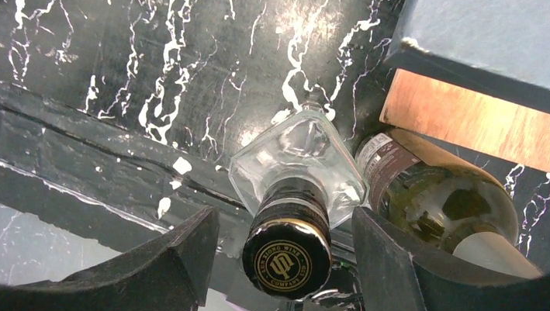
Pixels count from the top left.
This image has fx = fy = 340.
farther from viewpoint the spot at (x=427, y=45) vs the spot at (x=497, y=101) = The spot at (x=497, y=101).
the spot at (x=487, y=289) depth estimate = 1.8 inches.
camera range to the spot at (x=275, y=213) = 4.5 inches.
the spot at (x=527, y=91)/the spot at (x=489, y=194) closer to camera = The spot at (x=527, y=91).
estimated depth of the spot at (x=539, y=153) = 13.4 inches.
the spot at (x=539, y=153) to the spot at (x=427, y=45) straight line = 14.6 inches.
